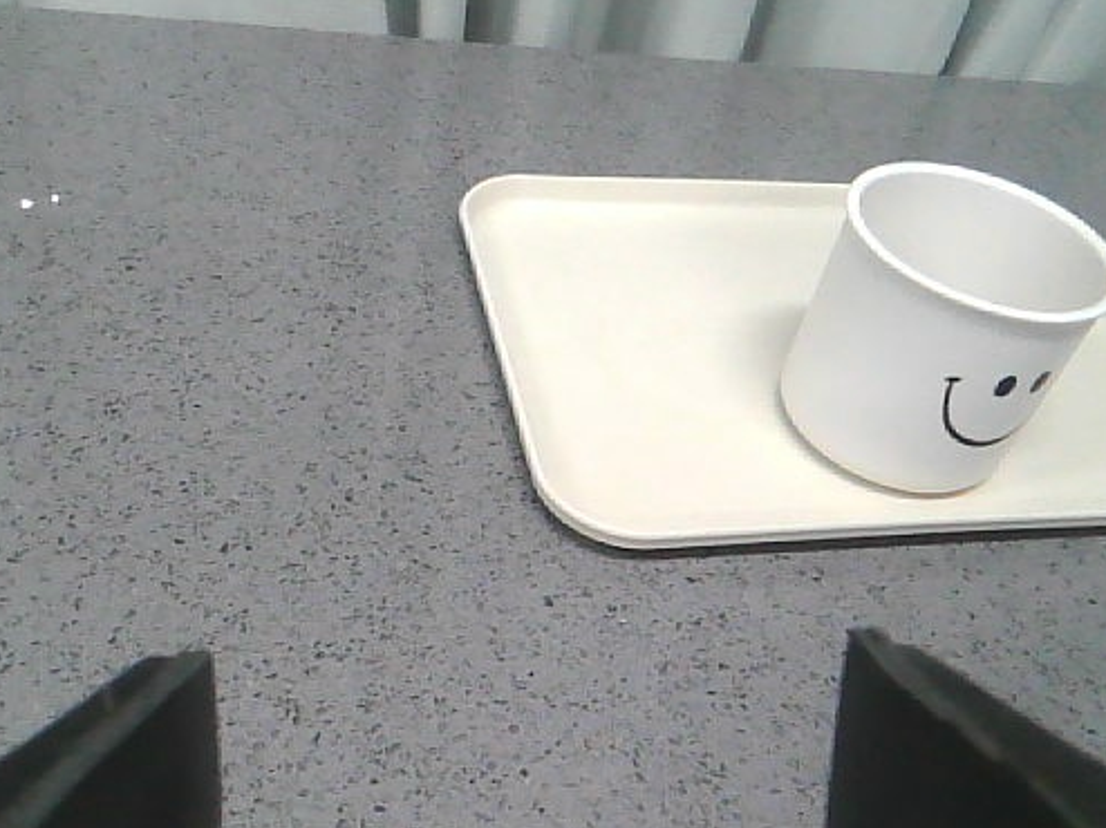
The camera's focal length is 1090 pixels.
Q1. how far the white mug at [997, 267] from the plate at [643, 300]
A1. 13.8 cm

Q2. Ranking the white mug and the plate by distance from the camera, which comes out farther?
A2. the plate

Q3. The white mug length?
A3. 11.5 cm

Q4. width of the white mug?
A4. 8.2 cm

